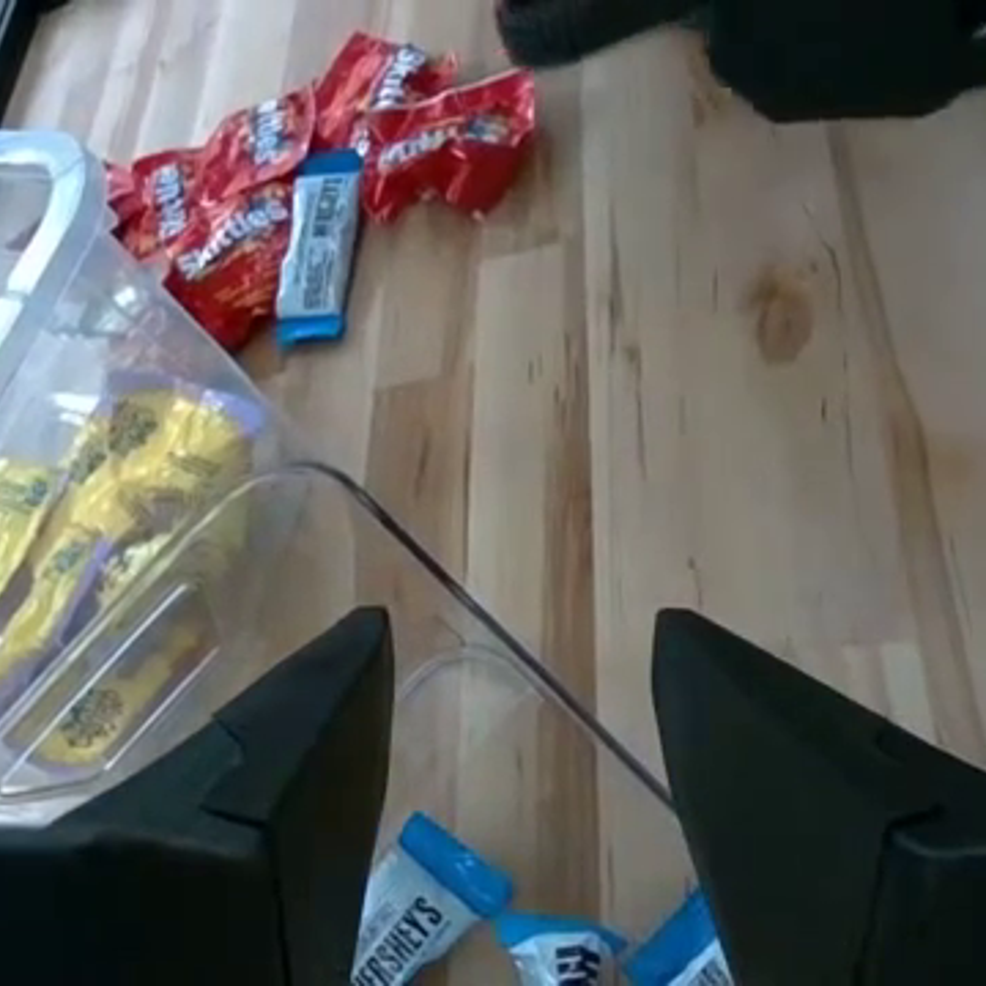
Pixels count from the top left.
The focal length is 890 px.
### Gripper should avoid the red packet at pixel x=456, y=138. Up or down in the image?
down

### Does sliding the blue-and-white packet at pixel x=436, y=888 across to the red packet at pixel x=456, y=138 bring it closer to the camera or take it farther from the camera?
farther

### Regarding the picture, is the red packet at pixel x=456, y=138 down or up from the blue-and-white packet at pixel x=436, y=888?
up

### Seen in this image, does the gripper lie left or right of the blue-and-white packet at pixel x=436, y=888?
right

